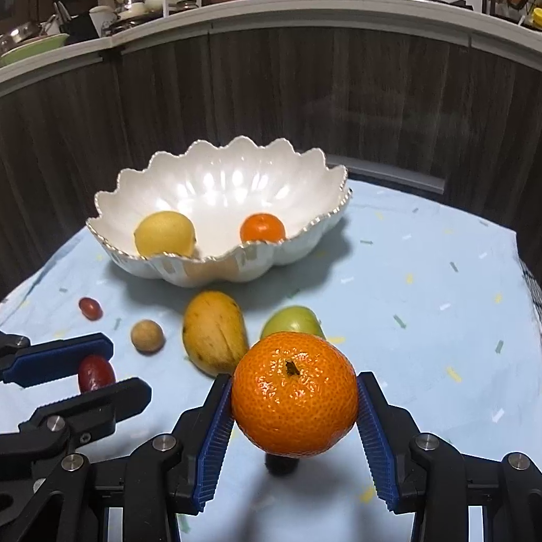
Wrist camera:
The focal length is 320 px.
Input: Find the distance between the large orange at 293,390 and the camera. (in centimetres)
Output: 9.6 centimetres
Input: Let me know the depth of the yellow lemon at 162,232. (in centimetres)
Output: 27.2 centimetres
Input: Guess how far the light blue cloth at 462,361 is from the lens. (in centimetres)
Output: 22.9 centimetres
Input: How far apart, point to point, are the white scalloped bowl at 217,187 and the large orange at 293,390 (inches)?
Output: 15.2 inches
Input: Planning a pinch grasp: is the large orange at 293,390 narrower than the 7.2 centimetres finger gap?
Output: yes
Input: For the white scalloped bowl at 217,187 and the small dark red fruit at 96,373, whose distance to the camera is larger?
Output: the white scalloped bowl
